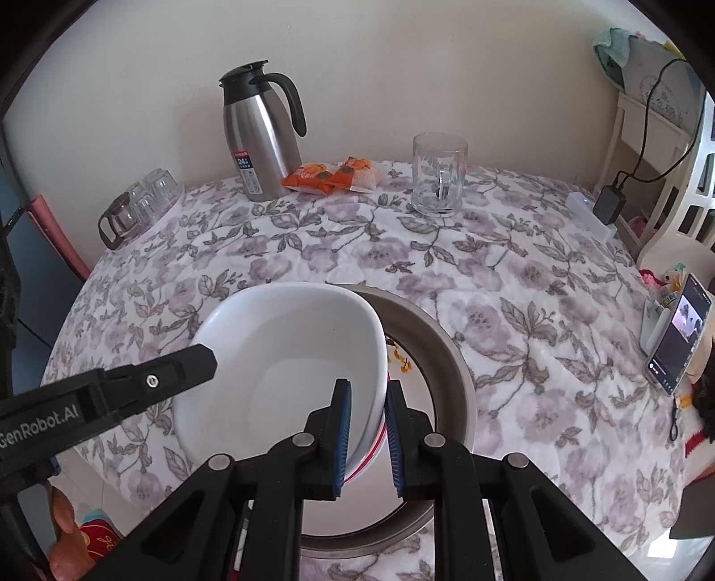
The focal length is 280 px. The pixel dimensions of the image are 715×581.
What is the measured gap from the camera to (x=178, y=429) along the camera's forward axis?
10.5 cm

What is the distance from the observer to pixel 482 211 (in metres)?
0.384

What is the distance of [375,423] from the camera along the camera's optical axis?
10.0 centimetres

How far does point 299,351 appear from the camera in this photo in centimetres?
16.7

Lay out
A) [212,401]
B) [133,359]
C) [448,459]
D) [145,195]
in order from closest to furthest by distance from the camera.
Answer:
[448,459]
[212,401]
[133,359]
[145,195]

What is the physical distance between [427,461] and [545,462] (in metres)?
0.221

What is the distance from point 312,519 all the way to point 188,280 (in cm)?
39.0

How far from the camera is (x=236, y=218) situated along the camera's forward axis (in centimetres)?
45.6

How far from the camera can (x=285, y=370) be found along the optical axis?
0.539 feet

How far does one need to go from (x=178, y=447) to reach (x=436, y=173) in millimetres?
472

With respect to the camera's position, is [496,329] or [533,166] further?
[533,166]

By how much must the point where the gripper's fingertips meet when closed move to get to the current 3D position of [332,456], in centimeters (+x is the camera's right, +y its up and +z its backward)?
(-1.0, -0.5, 5.7)

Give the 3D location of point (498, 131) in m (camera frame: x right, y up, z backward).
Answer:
(0.284, 0.383, -0.427)

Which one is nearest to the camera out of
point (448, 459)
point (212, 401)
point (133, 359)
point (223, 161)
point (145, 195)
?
point (448, 459)

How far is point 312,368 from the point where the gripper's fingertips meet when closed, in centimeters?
4.6

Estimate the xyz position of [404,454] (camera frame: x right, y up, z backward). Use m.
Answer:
(0.012, -0.041, -0.073)

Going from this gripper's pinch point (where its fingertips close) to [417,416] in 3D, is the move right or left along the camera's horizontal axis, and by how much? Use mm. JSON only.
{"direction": "right", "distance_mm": 19}

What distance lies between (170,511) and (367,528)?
0.147 m

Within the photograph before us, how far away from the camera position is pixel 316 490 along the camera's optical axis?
6.3 centimetres

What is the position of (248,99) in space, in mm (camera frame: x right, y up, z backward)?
(-189, 355, -320)

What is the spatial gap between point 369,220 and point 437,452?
1.224ft

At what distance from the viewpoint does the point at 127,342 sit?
0.327 meters

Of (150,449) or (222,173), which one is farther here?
(222,173)

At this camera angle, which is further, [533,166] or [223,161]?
[223,161]

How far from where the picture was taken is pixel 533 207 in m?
0.391

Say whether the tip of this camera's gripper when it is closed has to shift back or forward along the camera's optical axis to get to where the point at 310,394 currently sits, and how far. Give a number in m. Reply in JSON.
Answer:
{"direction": "forward", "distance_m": 0.024}

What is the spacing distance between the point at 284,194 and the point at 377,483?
489 mm
